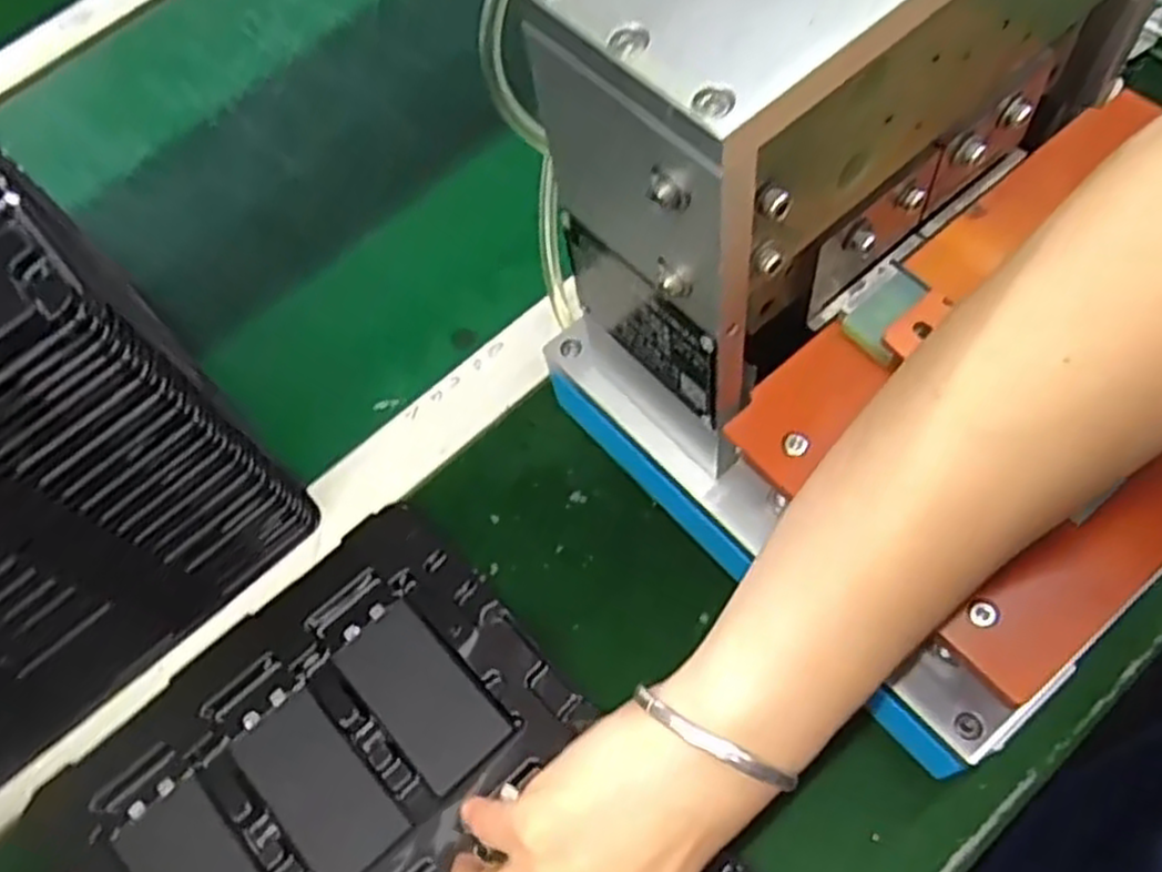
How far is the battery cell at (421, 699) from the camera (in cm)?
39.8
